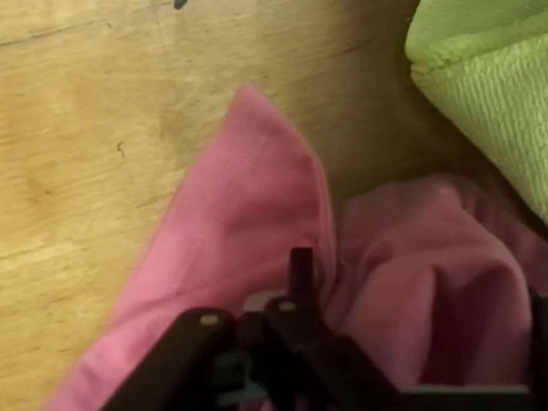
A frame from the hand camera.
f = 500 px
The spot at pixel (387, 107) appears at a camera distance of 7.4 inches.
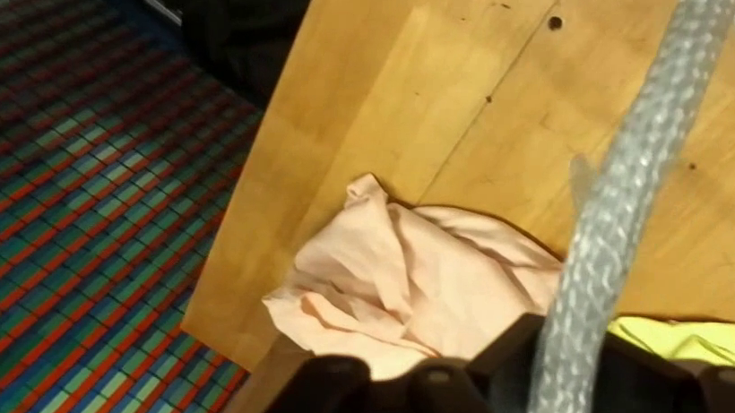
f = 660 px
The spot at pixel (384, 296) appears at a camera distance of 20.5 inches.
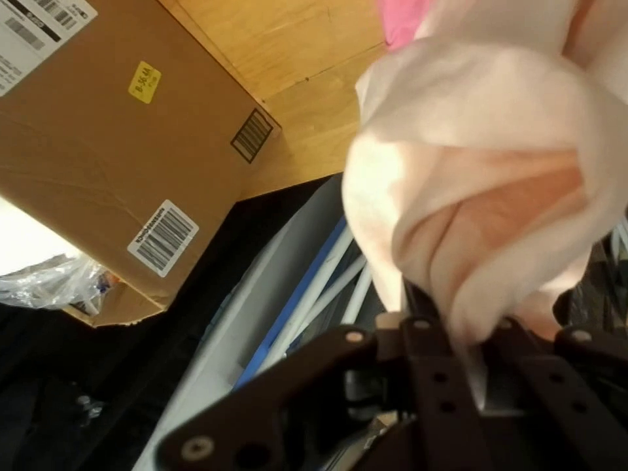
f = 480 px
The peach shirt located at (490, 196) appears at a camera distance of 5.4 inches.
